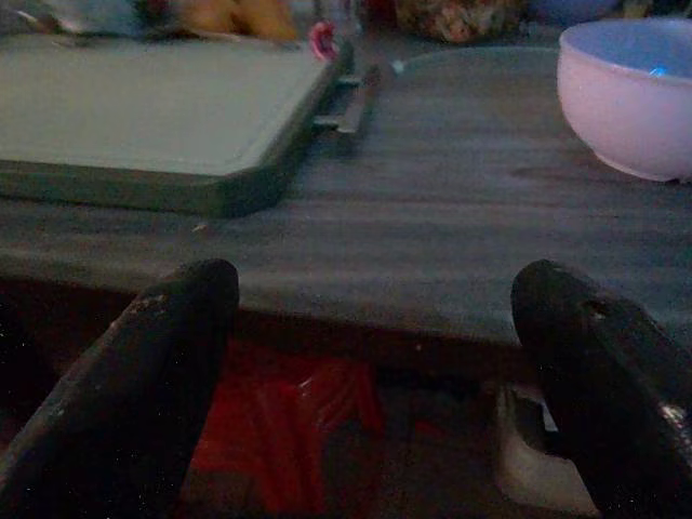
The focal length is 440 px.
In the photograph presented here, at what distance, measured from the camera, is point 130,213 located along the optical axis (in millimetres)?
216

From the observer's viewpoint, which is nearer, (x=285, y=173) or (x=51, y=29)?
(x=285, y=173)

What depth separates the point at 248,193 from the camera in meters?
0.209

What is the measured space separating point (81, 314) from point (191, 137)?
0.106 meters

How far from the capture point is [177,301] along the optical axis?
76mm

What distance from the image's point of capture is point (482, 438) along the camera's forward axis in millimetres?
854

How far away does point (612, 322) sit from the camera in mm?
71

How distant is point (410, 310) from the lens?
16.9cm

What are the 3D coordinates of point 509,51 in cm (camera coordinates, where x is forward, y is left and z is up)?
(43.1, -15.8, 20.5)

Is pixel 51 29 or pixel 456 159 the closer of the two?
pixel 456 159

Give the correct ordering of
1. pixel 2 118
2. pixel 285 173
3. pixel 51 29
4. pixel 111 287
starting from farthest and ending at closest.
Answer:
pixel 51 29, pixel 2 118, pixel 285 173, pixel 111 287

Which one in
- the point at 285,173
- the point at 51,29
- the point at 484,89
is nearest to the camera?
the point at 285,173

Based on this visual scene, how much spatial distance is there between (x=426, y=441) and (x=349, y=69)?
720 millimetres

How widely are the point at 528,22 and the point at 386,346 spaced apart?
1.641ft

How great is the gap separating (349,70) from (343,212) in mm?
212

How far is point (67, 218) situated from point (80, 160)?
0.104ft

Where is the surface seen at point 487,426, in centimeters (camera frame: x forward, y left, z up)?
(86.7, -27.1, -33.0)

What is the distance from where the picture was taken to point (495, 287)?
175mm

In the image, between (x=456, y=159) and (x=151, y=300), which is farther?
(x=456, y=159)

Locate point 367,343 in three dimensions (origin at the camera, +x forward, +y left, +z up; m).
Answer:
(0.172, -0.007, -0.033)

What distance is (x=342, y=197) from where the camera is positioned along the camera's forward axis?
0.227m

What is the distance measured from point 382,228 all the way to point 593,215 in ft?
0.335

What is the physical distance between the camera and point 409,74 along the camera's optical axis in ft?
1.246
